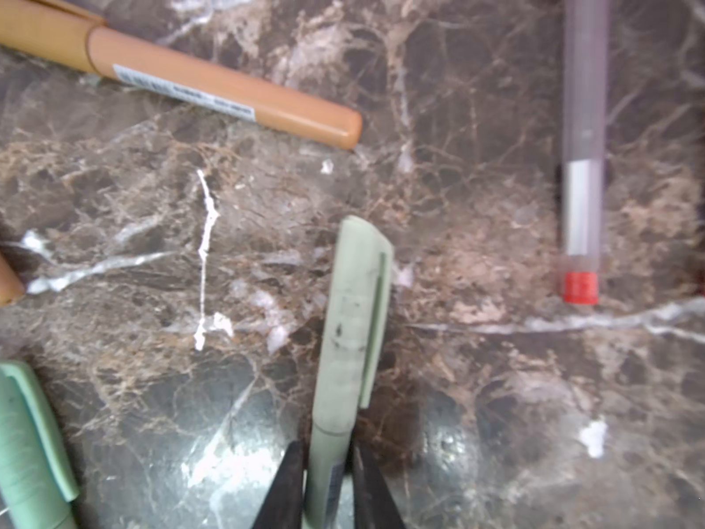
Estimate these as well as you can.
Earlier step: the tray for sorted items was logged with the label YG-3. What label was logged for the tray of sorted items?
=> It was YG-3.
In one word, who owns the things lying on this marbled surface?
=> Unknown
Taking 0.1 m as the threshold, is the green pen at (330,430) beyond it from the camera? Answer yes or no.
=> No.
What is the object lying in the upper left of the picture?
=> It is an orange-brown pen or marker with a white label on it.
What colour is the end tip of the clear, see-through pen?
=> The tip of the see-through pen is red.
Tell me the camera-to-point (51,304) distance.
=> Around 0.094 m.
